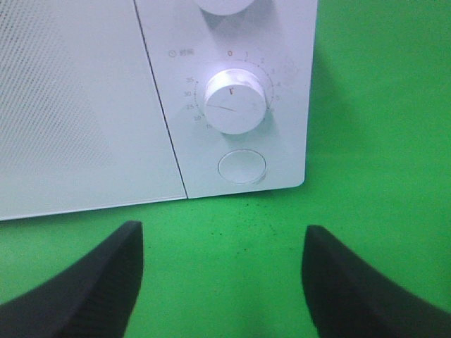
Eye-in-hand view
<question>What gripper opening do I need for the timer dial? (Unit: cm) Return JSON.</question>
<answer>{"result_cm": 3.5}</answer>
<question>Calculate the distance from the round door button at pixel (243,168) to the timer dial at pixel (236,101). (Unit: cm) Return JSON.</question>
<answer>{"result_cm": 6.9}</answer>
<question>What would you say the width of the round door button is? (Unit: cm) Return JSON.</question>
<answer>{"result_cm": 3.5}</answer>
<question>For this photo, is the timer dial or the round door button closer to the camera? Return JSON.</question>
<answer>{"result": "timer dial"}</answer>
